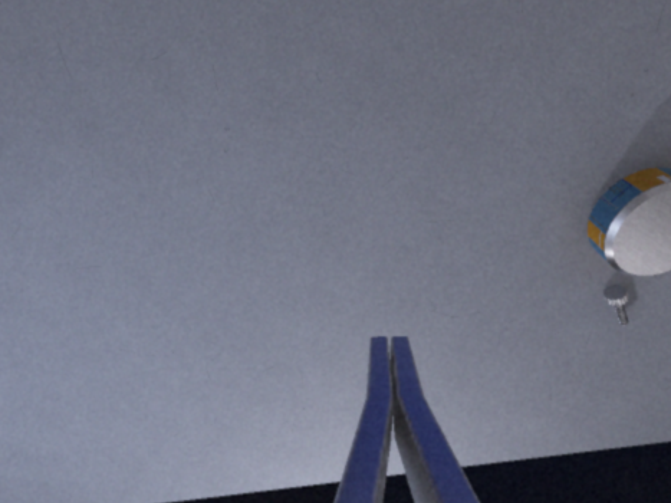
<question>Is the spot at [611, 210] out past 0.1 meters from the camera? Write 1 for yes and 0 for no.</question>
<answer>1</answer>
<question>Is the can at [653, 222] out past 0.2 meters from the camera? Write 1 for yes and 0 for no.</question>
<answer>1</answer>
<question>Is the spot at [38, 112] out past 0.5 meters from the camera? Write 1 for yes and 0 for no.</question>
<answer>0</answer>
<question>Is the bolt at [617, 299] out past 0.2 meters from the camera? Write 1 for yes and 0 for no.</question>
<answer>1</answer>
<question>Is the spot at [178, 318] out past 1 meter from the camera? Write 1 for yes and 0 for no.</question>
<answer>0</answer>
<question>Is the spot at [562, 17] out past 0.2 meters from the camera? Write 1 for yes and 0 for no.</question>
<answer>1</answer>
